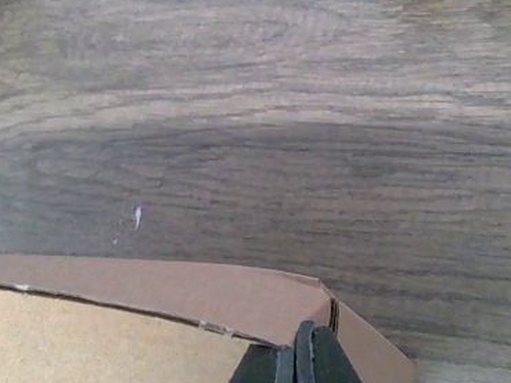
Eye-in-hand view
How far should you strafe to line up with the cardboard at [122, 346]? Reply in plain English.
About 0.035 metres to the left.
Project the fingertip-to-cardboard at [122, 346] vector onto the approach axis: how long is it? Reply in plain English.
About 0.012 metres.
